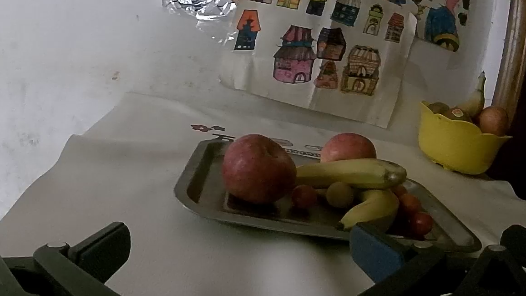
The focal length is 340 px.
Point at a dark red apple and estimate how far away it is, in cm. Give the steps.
Position in the image: (257, 171)
Endpoints: (223, 158), (295, 181)
Apparent size = √((295 - 223)² + (181 - 158)²) = 76 px
Real size ≈ 6.9 cm
Distance = focal length × real size / apparent size = 340 × 6.9 / 76 = 30.9 cm
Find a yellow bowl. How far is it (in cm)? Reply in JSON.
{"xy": [459, 146], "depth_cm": 52.3}
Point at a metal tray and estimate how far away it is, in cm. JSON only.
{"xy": [199, 190], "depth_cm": 31.6}
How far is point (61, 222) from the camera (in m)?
0.236
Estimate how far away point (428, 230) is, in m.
0.295
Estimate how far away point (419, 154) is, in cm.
63.5
